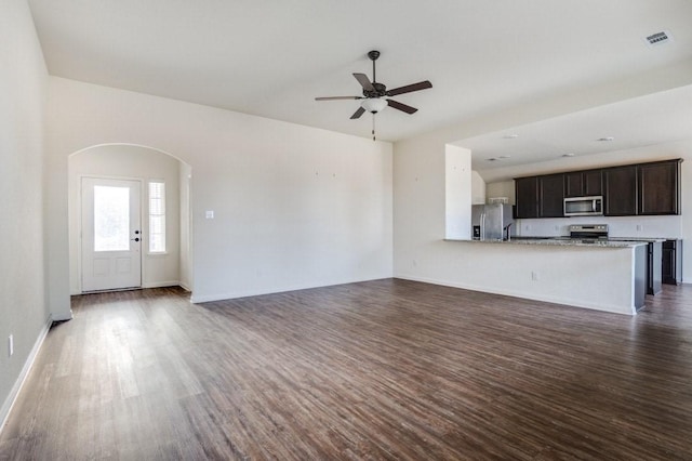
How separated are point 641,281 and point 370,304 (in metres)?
3.88

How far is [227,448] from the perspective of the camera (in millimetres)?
1903

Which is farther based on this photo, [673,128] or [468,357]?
[673,128]

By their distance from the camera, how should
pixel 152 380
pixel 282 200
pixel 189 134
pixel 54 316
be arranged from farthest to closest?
1. pixel 282 200
2. pixel 189 134
3. pixel 54 316
4. pixel 152 380

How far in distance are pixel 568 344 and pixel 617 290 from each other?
6.36 ft

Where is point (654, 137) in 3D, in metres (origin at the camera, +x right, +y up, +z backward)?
(5.49, 1.64, -6.23)

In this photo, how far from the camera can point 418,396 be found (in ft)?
8.13

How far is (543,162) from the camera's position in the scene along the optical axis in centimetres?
827

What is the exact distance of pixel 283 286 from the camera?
634 cm

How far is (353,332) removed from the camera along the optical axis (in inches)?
156

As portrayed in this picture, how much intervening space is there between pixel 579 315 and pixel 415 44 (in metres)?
3.99

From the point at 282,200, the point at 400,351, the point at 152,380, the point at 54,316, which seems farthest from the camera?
the point at 282,200

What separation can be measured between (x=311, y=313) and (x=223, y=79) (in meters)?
3.26

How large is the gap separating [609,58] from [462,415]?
408 centimetres

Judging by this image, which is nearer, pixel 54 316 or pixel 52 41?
pixel 52 41

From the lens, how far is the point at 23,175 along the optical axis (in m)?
2.93

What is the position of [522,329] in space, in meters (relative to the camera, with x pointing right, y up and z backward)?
(2.04, -1.14, -4.05)

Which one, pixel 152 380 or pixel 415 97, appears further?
pixel 415 97

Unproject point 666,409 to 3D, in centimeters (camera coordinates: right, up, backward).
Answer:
(209, -117, -229)

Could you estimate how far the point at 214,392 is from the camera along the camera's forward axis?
8.41 feet

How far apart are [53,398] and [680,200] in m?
9.78

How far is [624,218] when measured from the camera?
7.51 metres

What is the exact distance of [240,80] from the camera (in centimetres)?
448
